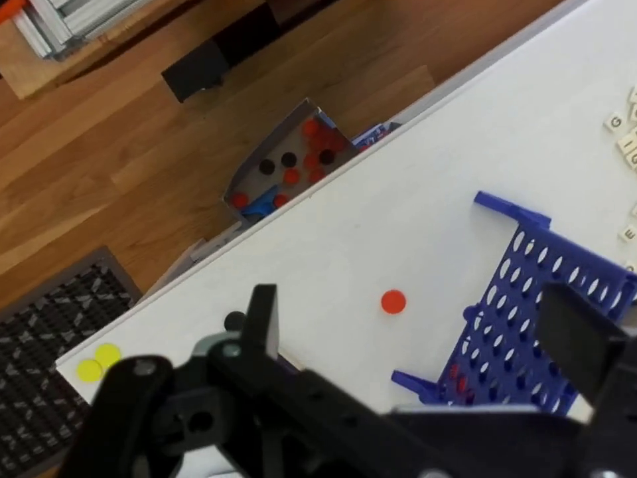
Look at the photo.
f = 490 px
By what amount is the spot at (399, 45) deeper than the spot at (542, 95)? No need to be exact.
~57 centimeters
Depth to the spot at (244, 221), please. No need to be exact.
~102 centimeters
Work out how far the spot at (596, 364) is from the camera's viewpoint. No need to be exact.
~13 centimeters
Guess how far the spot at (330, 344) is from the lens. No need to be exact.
~65 centimeters
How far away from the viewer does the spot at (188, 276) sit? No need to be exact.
~63 centimeters
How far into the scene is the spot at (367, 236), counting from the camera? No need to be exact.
~61 centimeters
